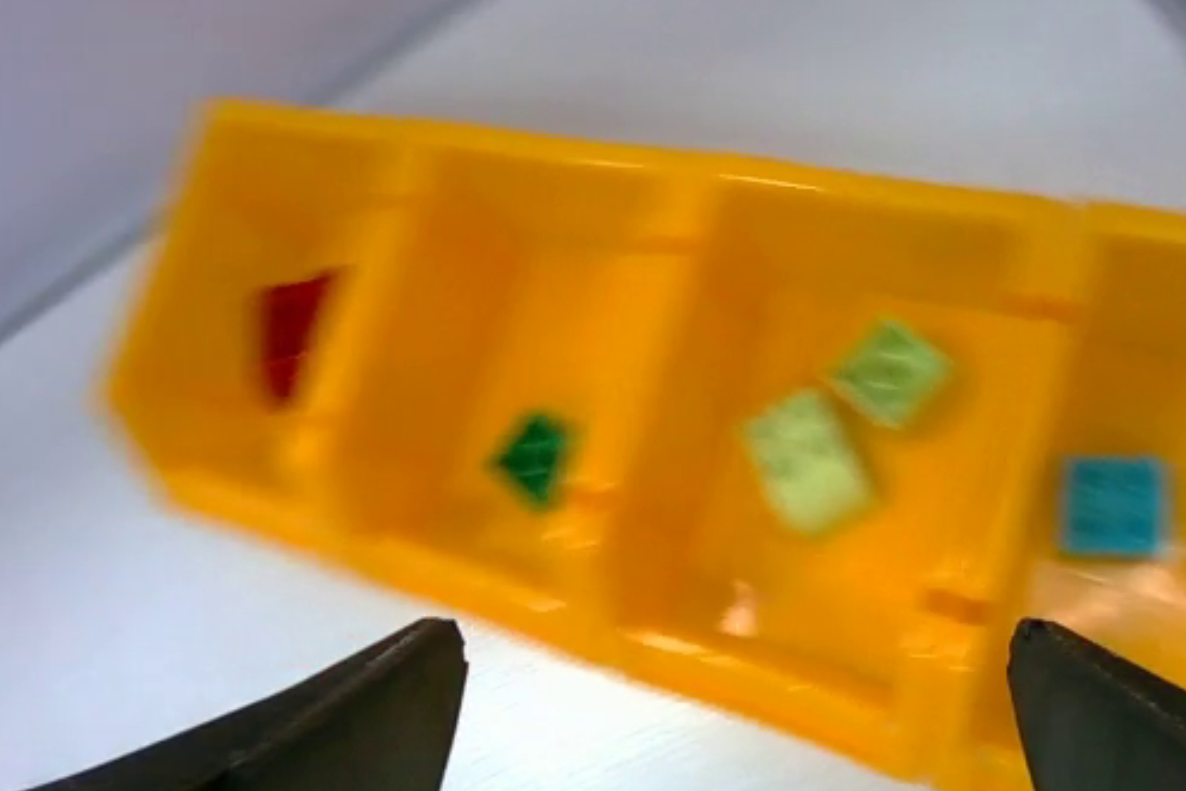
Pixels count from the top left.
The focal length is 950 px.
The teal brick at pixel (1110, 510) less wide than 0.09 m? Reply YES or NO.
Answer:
YES.
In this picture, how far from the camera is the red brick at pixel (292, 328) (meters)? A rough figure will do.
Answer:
The distance from the camera to the red brick at pixel (292, 328) is 0.40 m.
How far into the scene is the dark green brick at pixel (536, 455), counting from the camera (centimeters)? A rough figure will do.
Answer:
From the viewpoint of this photo, the dark green brick at pixel (536, 455) is 37 cm away.
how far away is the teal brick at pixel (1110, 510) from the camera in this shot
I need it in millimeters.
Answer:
Measured from the camera, the teal brick at pixel (1110, 510) is 309 mm away.
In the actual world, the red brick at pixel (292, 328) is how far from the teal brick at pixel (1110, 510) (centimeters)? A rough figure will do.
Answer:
The 3D distance between the red brick at pixel (292, 328) and the teal brick at pixel (1110, 510) comes to 34 cm.
